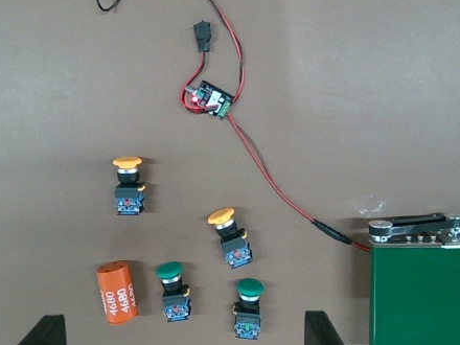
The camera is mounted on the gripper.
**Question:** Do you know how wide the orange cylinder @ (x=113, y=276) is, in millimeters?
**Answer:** 45 millimeters.

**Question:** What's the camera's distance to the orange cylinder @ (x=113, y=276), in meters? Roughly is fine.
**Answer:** 0.57 meters.

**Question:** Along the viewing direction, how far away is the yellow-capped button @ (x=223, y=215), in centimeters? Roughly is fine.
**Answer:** 55 centimeters.

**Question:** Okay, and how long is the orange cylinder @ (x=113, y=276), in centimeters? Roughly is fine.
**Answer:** 9 centimeters.

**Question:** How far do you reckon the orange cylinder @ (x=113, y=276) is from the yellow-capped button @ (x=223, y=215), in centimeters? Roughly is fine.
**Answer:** 18 centimeters.

